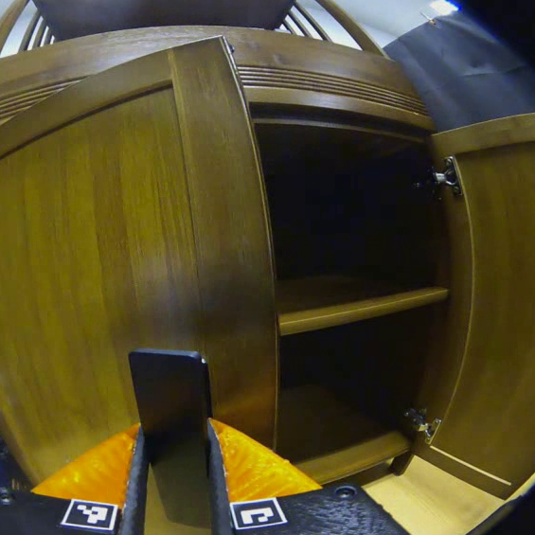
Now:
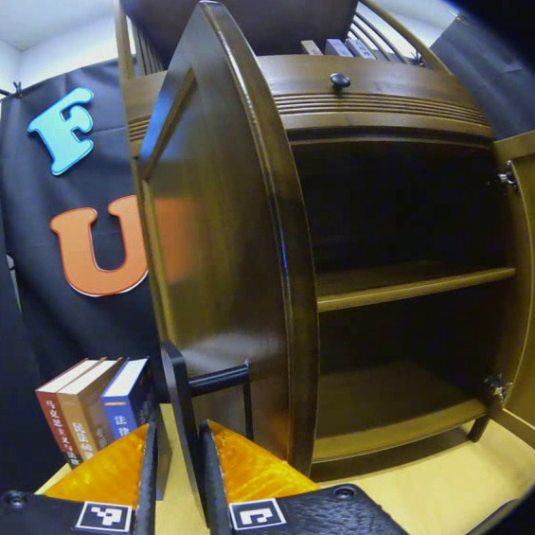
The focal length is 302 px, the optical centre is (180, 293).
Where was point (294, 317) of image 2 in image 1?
moved
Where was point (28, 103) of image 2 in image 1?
out of view
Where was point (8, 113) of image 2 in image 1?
out of view
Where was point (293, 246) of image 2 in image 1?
moved
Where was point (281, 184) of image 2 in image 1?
moved
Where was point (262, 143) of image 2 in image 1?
moved
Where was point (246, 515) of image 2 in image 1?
on the gripper
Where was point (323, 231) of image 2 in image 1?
hidden
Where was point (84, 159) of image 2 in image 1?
out of view
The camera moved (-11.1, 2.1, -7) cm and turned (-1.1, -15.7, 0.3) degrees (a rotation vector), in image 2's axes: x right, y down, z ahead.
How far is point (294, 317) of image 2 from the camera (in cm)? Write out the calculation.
Same point in image 1: it moved, so can't triangulate
Estimated depth ≈ 10.5 cm
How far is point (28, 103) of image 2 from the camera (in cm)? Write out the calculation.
Same point in image 1: out of view, so can't triangulate
Estimated depth ≈ 72.8 cm
